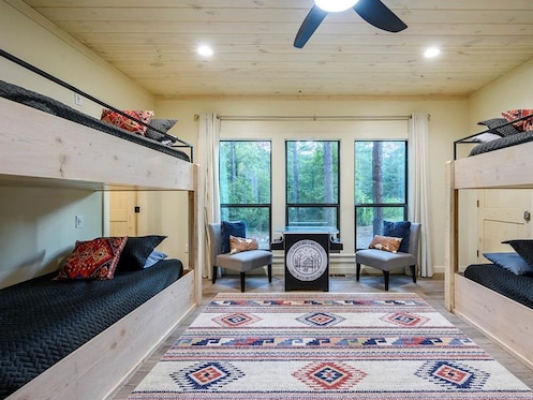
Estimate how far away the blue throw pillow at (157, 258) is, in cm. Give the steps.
Endpoints: (143, 267), (167, 254)
Physical size: about 24.9 cm
Size in pixels = sqrt((167 - 143)^2 + (267 - 254)^2) = 27 px
Focal length: about 300 px
Depth = focal length * physical size / size in pixels = 300 * 24.9 / 27 = 276.7 cm
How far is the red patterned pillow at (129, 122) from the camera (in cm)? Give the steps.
Endpoints: (102, 110), (149, 122)
Physical size: about 37.2 cm
Size in pixels = sqrt((149 - 102)^2 + (122 - 110)^2) = 49 px
Depth = focal length * physical size / size in pixels = 300 * 37.2 / 49 = 227.8 cm
